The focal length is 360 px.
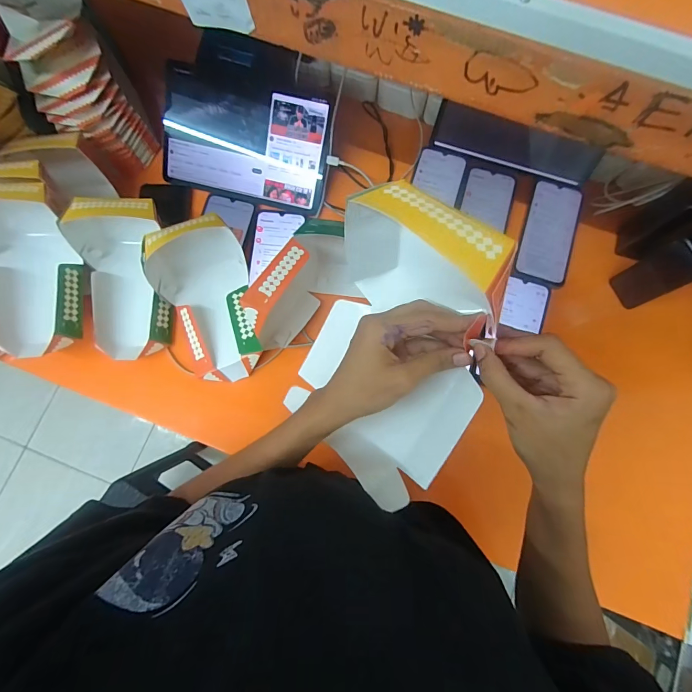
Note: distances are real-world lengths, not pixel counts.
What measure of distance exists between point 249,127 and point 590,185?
525 mm

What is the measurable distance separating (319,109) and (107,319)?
0.420 meters

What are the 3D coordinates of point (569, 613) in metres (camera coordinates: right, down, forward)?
(0.174, 0.209, 0.283)

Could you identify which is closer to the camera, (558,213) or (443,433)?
(443,433)

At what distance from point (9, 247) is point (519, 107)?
627 mm

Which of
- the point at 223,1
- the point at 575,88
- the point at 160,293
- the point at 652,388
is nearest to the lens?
the point at 575,88

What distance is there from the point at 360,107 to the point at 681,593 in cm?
81.8

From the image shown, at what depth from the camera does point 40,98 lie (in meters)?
0.474

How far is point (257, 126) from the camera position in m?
0.525

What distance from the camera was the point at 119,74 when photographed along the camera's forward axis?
52.9 centimetres

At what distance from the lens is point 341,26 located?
0.836 feet

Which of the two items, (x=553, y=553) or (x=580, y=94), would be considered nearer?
(x=580, y=94)

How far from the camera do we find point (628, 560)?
52.3cm

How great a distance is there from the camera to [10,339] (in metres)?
0.478

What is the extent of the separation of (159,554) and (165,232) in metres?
0.378

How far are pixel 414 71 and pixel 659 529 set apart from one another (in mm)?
643

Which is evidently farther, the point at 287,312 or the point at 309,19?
the point at 287,312

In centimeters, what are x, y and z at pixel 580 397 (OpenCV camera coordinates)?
(15.7, 3.4, 24.2)

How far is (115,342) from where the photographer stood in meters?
0.518

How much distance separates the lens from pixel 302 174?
540mm

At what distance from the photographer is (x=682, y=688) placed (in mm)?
456

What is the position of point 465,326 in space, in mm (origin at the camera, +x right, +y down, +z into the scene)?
(92, -15, 278)

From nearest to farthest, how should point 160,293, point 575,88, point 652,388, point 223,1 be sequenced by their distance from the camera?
point 575,88 < point 223,1 < point 160,293 < point 652,388
